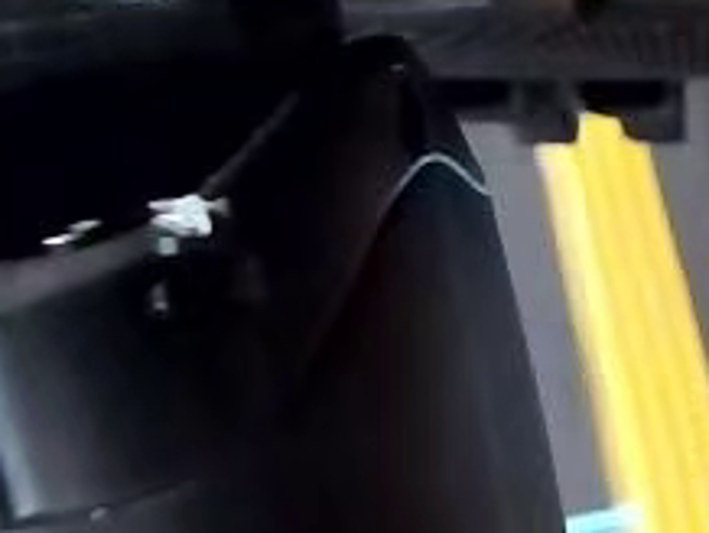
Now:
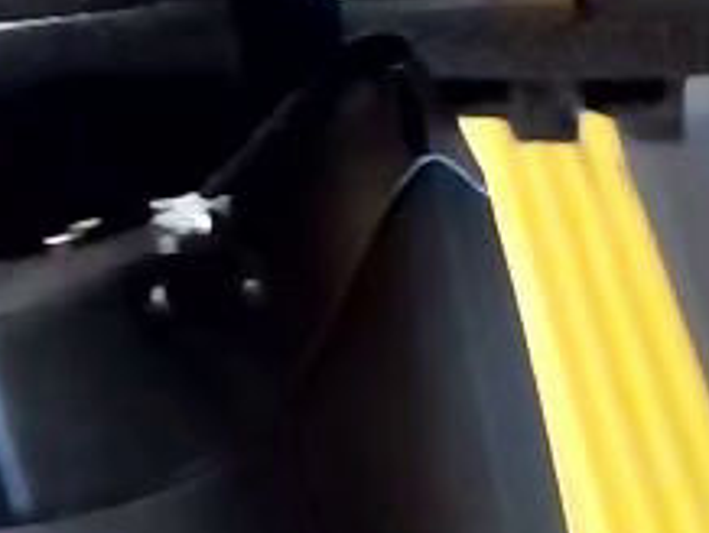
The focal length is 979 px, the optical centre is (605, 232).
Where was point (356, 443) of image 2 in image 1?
on the gripper
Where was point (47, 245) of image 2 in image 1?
on the gripper
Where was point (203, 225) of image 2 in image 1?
on the gripper
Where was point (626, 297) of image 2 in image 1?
hidden
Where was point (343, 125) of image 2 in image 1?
on the gripper
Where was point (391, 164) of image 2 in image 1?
on the gripper
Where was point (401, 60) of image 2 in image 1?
on the gripper
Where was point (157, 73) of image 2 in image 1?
on the gripper
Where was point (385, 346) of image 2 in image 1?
on the gripper
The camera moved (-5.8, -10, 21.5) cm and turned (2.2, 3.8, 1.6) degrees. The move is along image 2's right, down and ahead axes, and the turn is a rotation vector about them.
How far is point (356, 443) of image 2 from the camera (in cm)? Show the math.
In image 1: it moves with the camera, so can't triangulate
Estimated depth ≈ 6.0 cm
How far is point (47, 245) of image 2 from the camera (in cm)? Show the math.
In image 1: it moves with the camera, so can't triangulate
Estimated depth ≈ 5.2 cm
